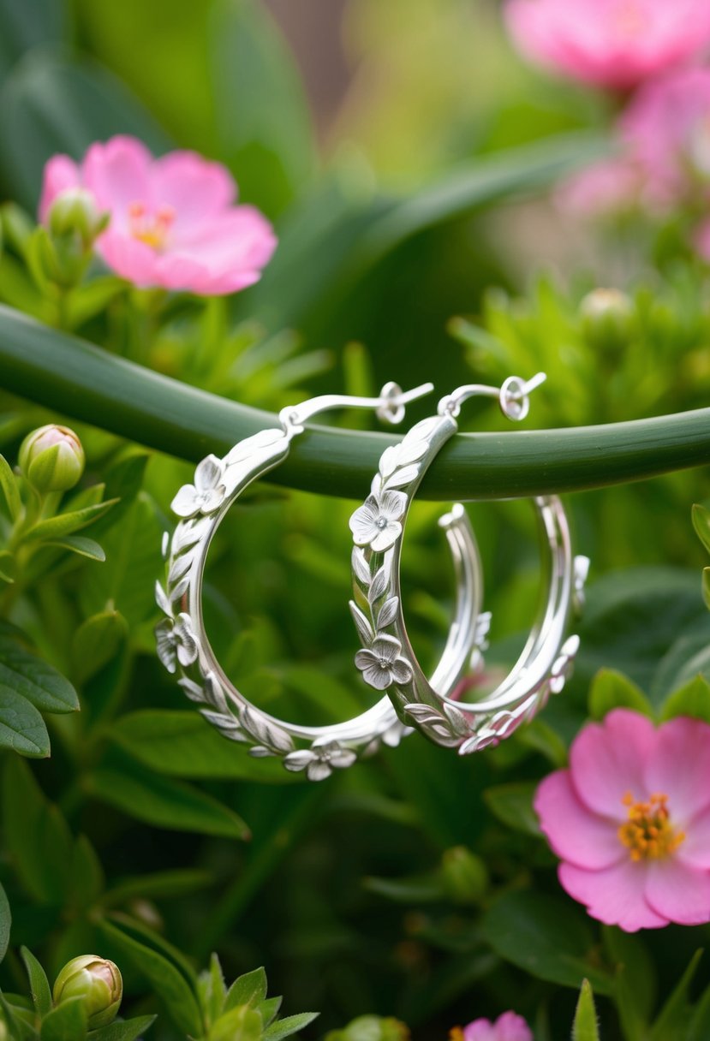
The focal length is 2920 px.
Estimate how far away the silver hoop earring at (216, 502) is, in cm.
34.5
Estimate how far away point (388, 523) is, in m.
0.340
